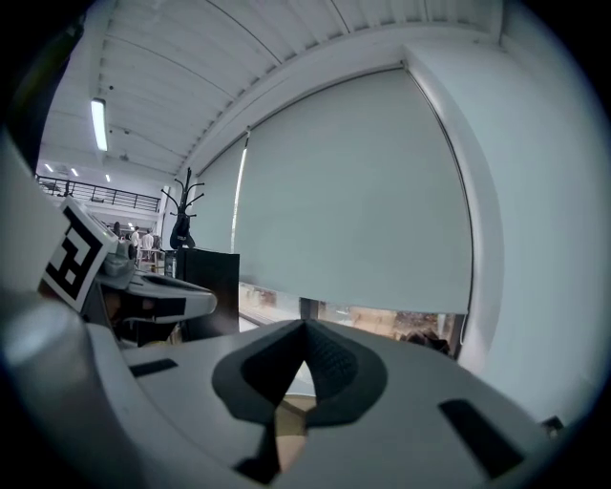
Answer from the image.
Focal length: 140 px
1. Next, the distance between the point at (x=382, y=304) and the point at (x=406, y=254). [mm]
Roughly 261 millimetres
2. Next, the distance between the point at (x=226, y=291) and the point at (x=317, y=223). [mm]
Roughly 684 millimetres
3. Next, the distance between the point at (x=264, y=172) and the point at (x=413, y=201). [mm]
Roughly 1098 millimetres
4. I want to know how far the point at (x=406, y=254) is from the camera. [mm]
Roughly 591 millimetres
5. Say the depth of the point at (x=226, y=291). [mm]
Roughly 790 millimetres
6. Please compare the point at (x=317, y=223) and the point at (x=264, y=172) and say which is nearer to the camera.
The point at (x=317, y=223)
